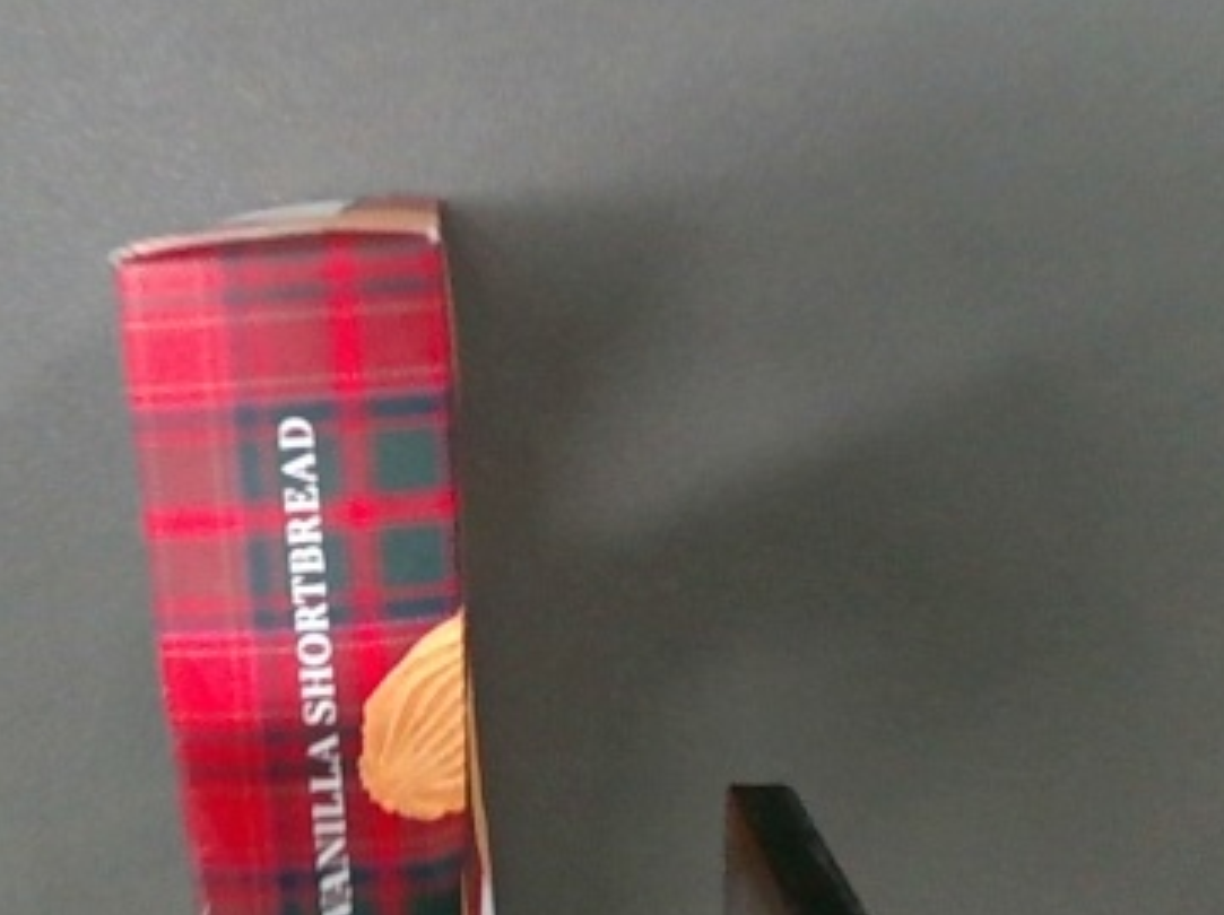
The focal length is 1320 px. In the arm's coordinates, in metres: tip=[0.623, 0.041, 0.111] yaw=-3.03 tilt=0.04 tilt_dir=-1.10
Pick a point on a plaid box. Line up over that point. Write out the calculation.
Plaid box: pixel (279, 333)
Where the gripper would land: (334, 785)
Offset right in the picture ≈ -0.006 m
Offset up in the picture ≈ 0.058 m
Picture right, in the arm's axes = (cos(yaw), sin(yaw)) = (cos(-3.03), sin(-3.03)) = (-0.994, -0.111)
Picture up, in the arm's axes = (-sin(yaw), cos(yaw)) = (0.111, -0.994)
Move = offset right * picture right + offset up * picture up = -0.006 * (-0.994, -0.111) + 0.058 * (0.111, -0.994) = (0.012, -0.057) m
New position = tip + move = (0.623, 0.041) + (0.012, -0.057) = (0.635, -0.016) m
Distance to move = sqrt(0.012^2 + (-0.057)^2) = 0.058 m
Lined up already (within 0.02 m)? 0.058 >= 0.02, so no
